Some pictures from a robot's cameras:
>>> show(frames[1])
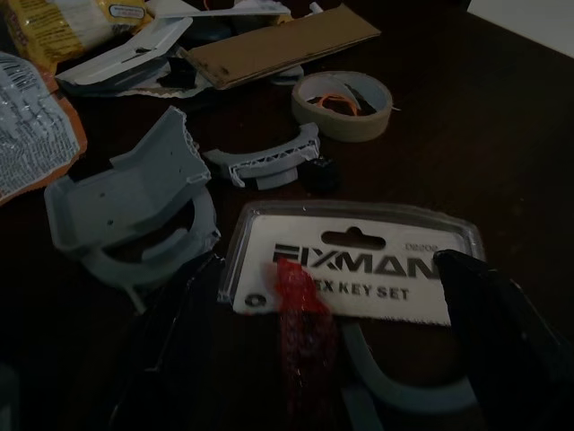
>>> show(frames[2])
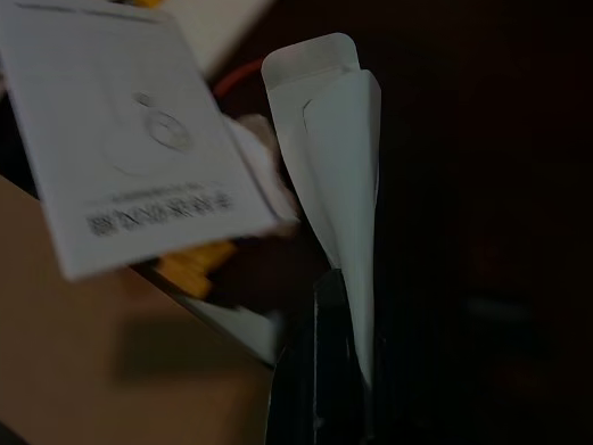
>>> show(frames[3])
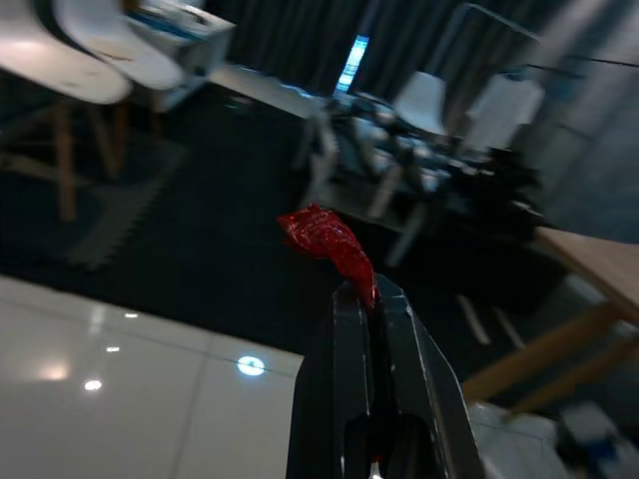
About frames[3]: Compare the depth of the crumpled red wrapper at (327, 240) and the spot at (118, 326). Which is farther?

The spot at (118, 326)

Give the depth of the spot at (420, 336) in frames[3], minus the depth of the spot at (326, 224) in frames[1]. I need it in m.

-0.102 m

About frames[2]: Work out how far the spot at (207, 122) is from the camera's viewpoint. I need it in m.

~0.138 m

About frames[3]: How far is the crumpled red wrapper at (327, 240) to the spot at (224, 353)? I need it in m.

~1.174 m

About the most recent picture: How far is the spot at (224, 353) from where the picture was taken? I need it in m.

~1.184 m

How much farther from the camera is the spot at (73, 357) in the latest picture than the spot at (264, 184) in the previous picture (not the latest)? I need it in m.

0.852 m

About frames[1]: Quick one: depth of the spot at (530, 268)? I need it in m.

~0.169 m

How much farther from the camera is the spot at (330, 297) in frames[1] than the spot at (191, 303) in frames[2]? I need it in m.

0.044 m

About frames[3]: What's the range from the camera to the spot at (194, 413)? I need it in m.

~0.993 m

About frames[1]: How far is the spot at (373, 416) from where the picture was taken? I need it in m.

~0.132 m

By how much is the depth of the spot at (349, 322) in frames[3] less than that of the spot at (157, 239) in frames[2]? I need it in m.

0.025 m

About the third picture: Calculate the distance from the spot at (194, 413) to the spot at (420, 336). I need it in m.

~1.058 m

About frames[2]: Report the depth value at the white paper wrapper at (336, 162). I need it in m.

~0.101 m

